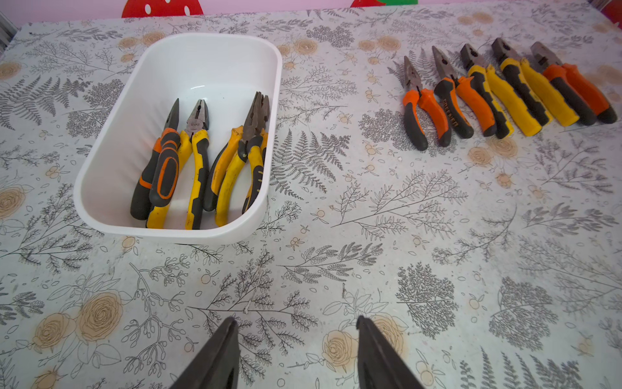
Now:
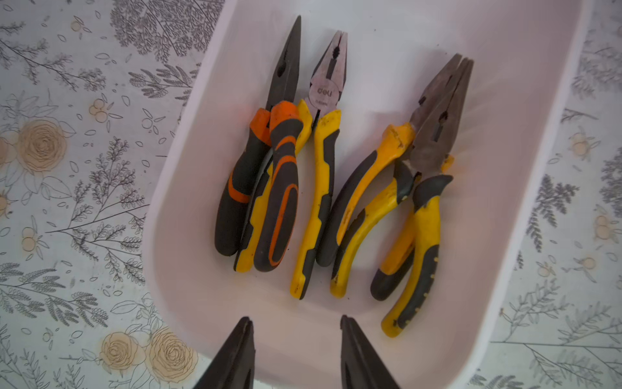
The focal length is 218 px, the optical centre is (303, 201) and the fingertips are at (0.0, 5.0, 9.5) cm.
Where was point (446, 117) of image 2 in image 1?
[253, 115]
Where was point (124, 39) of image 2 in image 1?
[74, 133]
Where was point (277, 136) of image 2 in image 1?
[163, 142]
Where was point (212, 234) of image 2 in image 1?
[129, 209]
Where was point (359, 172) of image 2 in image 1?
[220, 154]
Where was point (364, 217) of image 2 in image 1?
[226, 173]
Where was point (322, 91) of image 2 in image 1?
[194, 124]
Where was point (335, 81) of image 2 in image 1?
[200, 119]
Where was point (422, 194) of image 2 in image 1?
[248, 147]
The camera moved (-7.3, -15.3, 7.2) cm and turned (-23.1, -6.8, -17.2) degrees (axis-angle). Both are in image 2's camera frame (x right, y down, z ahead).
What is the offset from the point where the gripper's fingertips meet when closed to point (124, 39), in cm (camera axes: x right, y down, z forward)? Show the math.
In image 1: (74, 133)
Lens distortion: small
Corrected for the turn = (74, 133) rotated by (23.1, 6.8, 17.2) degrees = (112, -49)
Disparity in y = -49 - 39 = -88 px
Pixels from centre = -49 - 201 = -250 px
Depth = (focal length * move down - pixels from centre * move ahead) / disparity = (218 * (-15.3) - (-250) * 7.2) / (-88) = (-3335.4 - (-1800)) / (-88) = -1535.4 / (-88) = 17.4 cm
Right of the camera ~ -14.3 cm
Down from the camera ~ -12.1 cm
From the fingertips = (right, down, depth) - fingertips = (-14.3, -12.1, 17.4) - (0.0, 5.0, 9.5) = (-14.3, -17.1, 7.9) cm
Is that point where the fingertips would close? no
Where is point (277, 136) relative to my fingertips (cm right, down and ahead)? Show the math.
In image 1: (163, 142)
Lens distortion: small
Corrected for the turn = (163, 142) rotated by (23.1, 6.8, 17.2) degrees = (208, -8)
Disparity in y = -8 - 136 = -144 px
Pixels from centre = -8 - 201 = -209 px
Depth = (focal length * move down - pixels from centre * move ahead) / disparity = (218 * (-15.3) - (-209) * 7.2) / (-144) = (-3335.4 - (-1504.8)) / (-144) = -1830.6 / (-144) = 12.7 cm
Right of the camera ~ -1.5 cm
Down from the camera ~ -3.5 cm
From the fingertips = (right, down, depth) - fingertips = (-1.5, -3.5, 12.7) - (0.0, 5.0, 9.5) = (-1.5, -8.5, 3.2) cm
Is that point where the fingertips would close? no
